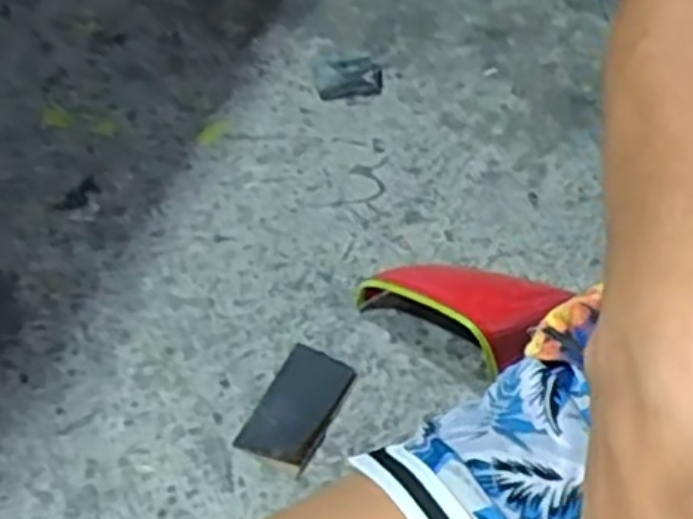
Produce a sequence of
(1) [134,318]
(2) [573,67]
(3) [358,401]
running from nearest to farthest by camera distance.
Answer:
(3) [358,401]
(1) [134,318]
(2) [573,67]

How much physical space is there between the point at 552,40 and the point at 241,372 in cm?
55.1

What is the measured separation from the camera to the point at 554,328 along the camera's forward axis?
0.515 m

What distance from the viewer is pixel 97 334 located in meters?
0.936

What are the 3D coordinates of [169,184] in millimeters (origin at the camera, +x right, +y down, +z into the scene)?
(-197, -84, 1035)

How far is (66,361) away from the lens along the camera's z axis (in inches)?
36.40

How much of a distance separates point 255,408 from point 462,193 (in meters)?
0.322

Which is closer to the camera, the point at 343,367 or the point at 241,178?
the point at 343,367

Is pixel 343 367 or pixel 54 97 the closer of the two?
pixel 343 367

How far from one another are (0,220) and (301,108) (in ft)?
1.169

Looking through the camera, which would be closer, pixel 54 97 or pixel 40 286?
pixel 40 286

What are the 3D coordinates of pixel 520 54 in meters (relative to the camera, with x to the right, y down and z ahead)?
(0.211, -0.250, 1.079)

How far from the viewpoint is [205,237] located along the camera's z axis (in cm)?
99.4

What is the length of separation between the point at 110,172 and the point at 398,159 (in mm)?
325

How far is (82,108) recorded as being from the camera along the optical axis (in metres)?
1.106

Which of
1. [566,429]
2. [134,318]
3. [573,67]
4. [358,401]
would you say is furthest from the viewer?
[573,67]

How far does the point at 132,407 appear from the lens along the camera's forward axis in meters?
0.889

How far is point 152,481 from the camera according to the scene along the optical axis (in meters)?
0.845

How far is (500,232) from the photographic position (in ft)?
3.098

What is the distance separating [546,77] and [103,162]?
52.3cm

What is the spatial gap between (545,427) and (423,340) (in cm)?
45.4

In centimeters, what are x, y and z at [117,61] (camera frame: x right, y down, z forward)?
(-28.4, -24.8, 115.5)

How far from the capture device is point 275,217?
990mm
